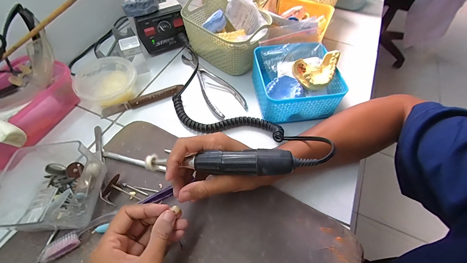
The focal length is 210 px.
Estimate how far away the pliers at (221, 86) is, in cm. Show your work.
Opposite edges: (181, 55), (247, 110)
Actual size parallel to the image plane ≈ 17.0 cm
Apparent size = √((247 - 181)² + (110 - 55)²) = 86 px
Distance from the camera = focal length × actual size / apparent size = 210 × 17.0 / 86 = 41.5 cm
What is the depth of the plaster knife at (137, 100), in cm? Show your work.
Opposite edges: (101, 114), (183, 86)
Actual size parallel to the image plane ≈ 15.9 cm
Apparent size = √((183 - 101)² + (114 - 86)²) = 87 px
Distance from the camera = focal length × actual size / apparent size = 210 × 15.9 / 87 = 38.4 cm
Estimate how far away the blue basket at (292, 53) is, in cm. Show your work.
Opposite edges: (252, 82), (346, 82)
Actual size parallel to the image plane ≈ 16.4 cm
Apparent size = 346 - 252 = 94 px
Distance from the camera = focal length × actual size / apparent size = 210 × 16.4 / 94 = 36.6 cm
